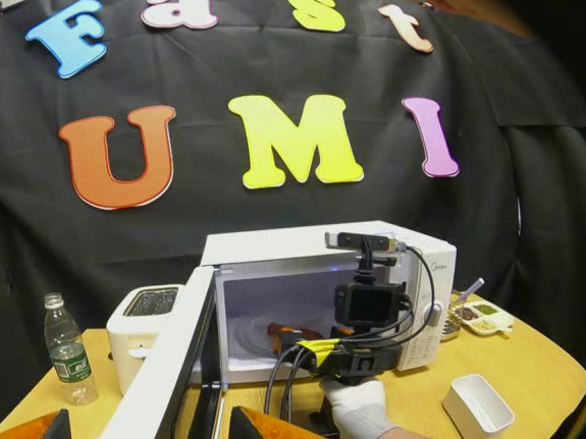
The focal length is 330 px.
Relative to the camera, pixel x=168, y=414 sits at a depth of 0.13 metres.
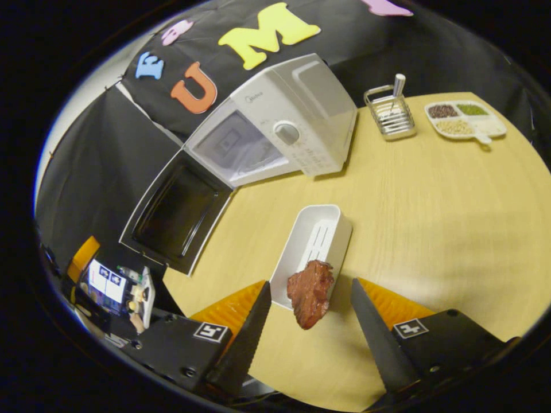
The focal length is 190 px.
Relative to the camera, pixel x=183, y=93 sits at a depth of 0.71 metres.
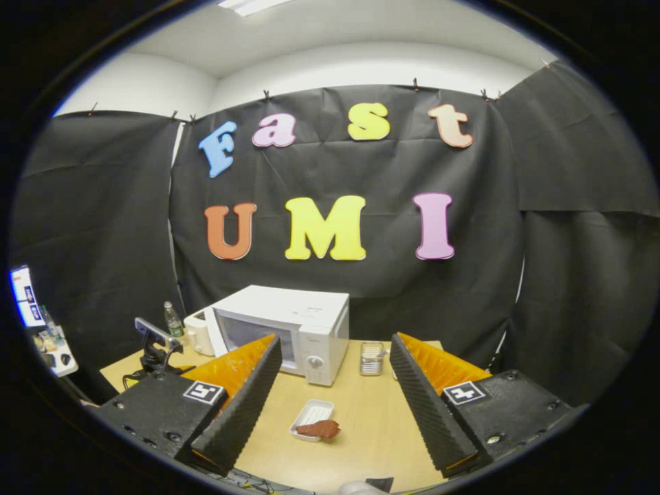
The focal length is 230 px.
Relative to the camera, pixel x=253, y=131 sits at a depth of 0.97 metres.
